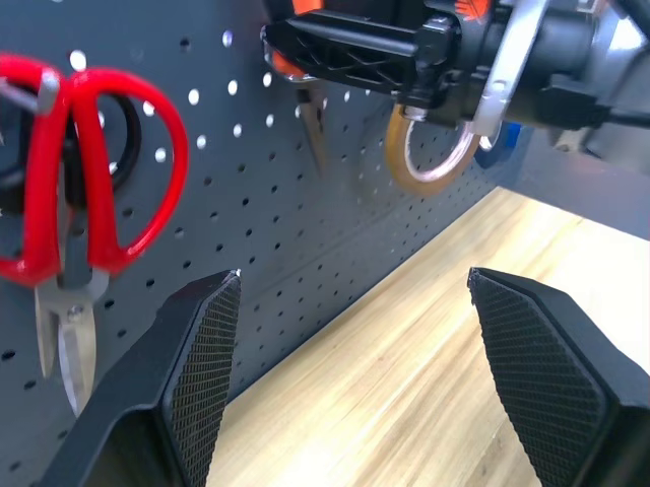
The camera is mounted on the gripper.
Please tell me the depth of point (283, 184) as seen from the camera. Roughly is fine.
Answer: About 27 cm.
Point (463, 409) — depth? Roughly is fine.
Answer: Depth: 33 cm.
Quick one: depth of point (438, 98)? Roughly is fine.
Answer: I'd say 17 cm.
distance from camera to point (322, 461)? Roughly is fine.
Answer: 29 cm or so.
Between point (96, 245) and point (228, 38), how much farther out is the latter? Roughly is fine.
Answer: Looks like 4 cm.
